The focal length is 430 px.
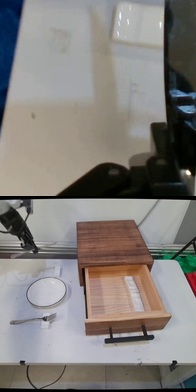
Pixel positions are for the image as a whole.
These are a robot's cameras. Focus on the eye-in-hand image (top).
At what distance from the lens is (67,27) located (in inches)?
14.60

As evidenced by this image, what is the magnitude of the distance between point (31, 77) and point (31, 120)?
0.038 meters

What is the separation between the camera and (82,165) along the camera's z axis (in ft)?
1.232

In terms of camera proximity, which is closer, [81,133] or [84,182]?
[84,182]

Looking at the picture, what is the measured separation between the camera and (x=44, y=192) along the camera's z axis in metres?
0.382

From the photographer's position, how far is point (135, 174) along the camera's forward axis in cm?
14.3

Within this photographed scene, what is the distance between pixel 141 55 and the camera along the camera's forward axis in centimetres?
36.2

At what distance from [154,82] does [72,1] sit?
9.8 centimetres

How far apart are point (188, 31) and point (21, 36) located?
236 mm

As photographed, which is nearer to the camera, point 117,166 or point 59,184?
point 117,166

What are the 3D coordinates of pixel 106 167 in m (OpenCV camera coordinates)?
(0.003, 0.022, 0.139)

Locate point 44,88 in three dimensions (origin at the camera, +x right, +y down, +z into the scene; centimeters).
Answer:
(-4.6, -0.8, 37.7)

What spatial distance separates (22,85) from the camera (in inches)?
14.96

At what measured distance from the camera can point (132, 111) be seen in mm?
366

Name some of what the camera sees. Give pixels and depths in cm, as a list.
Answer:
- serrated knife [183,23]: 16.7 cm

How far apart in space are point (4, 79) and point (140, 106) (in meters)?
0.284

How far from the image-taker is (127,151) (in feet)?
1.211
